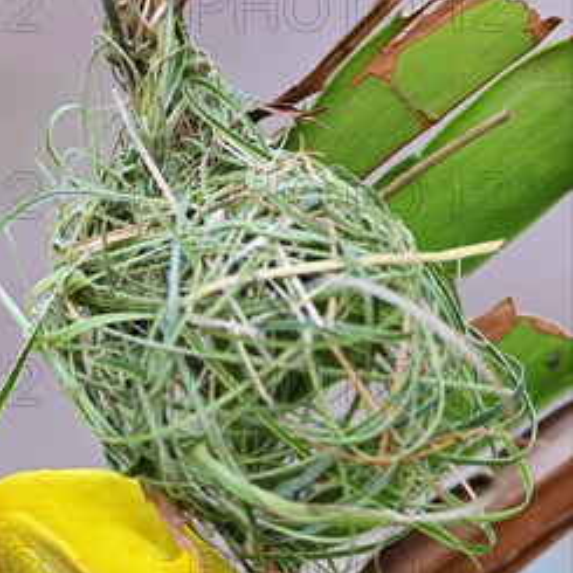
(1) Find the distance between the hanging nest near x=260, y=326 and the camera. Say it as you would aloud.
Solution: Fifty-two centimetres
